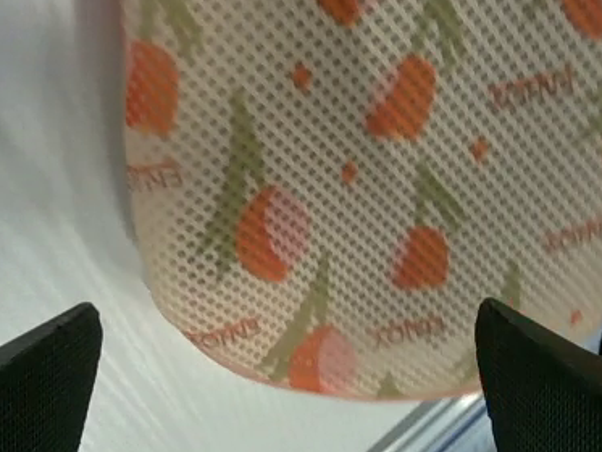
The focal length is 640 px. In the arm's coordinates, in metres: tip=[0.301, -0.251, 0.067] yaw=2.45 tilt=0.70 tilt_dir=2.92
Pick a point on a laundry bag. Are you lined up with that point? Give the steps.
Laundry bag: at (418, 176)
Going straight down, the gripper lands at: (164, 210)
Offset right in the image ≈ 0.045 m
Offset up in the image ≈ 0.021 m
Image right, in the arm's axes = (cos(yaw), sin(yaw)) = (cos(2.45), sin(2.45)) = (-0.770, 0.638)
Image up, in the arm's axes = (-sin(yaw), cos(yaw)) = (-0.638, -0.770)
Move = offset right × image right + offset up × image up = 0.045 × (-0.770, 0.638) + 0.021 × (-0.638, -0.770) = (-0.048, 0.013) m
Goal = tip + move = (0.301, -0.251) + (-0.048, 0.013) = (0.253, -0.238) m
Length of the move = √((-0.048)² + 0.013²) = 0.050 m
Lined up (within 0.02 m)? 0.050 ≥ 0.02, so no
